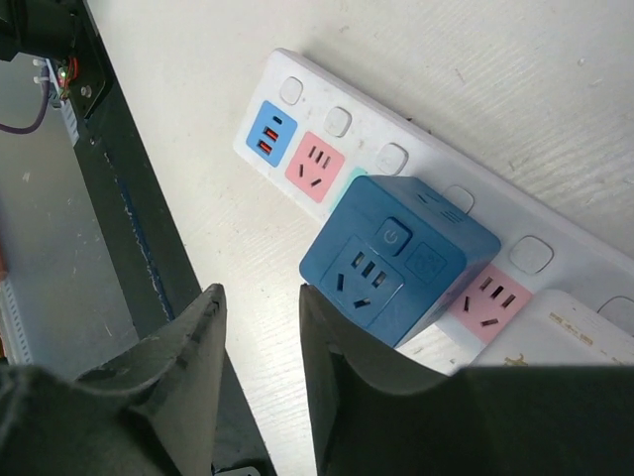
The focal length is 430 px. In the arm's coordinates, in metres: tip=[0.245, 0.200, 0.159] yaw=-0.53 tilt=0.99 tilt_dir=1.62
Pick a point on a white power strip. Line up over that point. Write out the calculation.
White power strip: pixel (554, 257)
Going straight down, the gripper lands at: (343, 271)
Offset right in the image: about 0.073 m
Offset up in the image: about 0.007 m
Image right, in the arm's axes = (cos(yaw), sin(yaw)) = (cos(-0.53), sin(-0.53)) = (0.863, -0.506)
Image up, in the arm's axes = (-sin(yaw), cos(yaw)) = (0.506, 0.863)
Move = offset right * image right + offset up * image up = 0.073 * (0.863, -0.506) + 0.007 * (0.506, 0.863) = (0.067, -0.031) m
Goal = tip + move = (0.245, 0.200) + (0.067, -0.031) = (0.312, 0.169) m
Distance to move = sqrt(0.067^2 + (-0.031)^2) = 0.074 m
Lined up already (within 0.02 m)? 0.074 >= 0.02, so no
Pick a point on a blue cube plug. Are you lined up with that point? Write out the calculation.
Blue cube plug: pixel (398, 252)
Going straight down, the gripper lands at: (343, 271)
Offset right in the image: about 0.025 m
Offset up in the image: about 0.011 m
Image right, in the arm's axes = (cos(yaw), sin(yaw)) = (cos(-0.53), sin(-0.53)) = (0.863, -0.506)
Image up, in the arm's axes = (-sin(yaw), cos(yaw)) = (0.506, 0.863)
Move = offset right * image right + offset up * image up = 0.025 * (0.863, -0.506) + 0.011 * (0.506, 0.863) = (0.027, -0.003) m
Goal = tip + move = (0.245, 0.200) + (0.027, -0.003) = (0.272, 0.197) m
Distance to move = sqrt(0.027^2 + (-0.003)^2) = 0.027 m
Lined up (within 0.02 m)? 0.027 >= 0.02, so no
